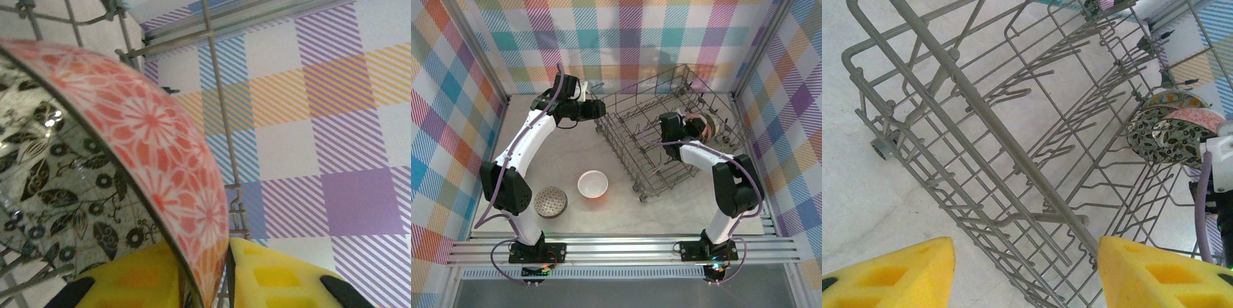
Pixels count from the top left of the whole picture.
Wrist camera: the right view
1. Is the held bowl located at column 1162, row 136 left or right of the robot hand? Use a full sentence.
For alignment with the held bowl located at column 1162, row 136, the direction of travel is right.
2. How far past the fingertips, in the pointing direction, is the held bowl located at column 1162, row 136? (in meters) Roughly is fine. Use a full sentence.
Measured along the approach axis, the fingertips are short of the held bowl located at column 1162, row 136 by 0.33 m.
